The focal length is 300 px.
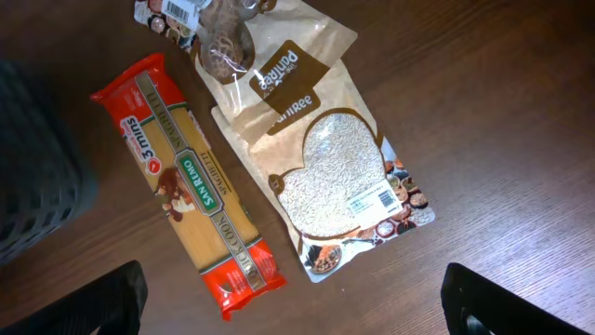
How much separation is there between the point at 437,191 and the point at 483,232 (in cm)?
6.8

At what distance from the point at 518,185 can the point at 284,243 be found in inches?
10.56

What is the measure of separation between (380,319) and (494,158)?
0.733ft

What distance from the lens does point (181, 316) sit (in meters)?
0.383

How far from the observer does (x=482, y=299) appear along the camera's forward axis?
0.075 metres

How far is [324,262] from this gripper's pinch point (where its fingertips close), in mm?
258

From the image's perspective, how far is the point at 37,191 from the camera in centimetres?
29.2

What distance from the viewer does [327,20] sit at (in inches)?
12.76

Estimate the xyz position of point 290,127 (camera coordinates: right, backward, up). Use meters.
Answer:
(-0.005, -0.340, 0.045)

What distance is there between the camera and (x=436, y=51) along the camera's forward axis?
1.091ft

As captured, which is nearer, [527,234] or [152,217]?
[527,234]

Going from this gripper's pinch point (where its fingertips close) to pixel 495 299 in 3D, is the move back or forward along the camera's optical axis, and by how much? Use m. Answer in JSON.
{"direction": "back", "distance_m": 0.024}

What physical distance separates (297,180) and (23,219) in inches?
10.36

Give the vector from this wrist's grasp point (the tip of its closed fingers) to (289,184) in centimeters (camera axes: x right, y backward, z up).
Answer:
(-0.6, -24.1, 1.5)

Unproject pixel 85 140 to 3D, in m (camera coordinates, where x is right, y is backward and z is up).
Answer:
(-0.272, -0.389, 0.035)

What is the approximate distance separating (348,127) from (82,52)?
0.353 meters

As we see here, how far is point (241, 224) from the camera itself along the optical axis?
1.141 ft

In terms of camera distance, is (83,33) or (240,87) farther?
(83,33)

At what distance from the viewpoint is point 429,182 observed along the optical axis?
339 mm

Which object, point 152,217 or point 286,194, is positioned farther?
point 152,217

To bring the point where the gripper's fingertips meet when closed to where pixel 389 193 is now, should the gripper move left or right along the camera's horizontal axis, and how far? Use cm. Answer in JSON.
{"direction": "right", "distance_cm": 10.2}

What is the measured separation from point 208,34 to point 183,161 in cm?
14.1

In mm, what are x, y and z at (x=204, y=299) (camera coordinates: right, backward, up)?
(-114, -378, -166)

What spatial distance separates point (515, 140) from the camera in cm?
32.6

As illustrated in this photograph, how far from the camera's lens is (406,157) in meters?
0.341
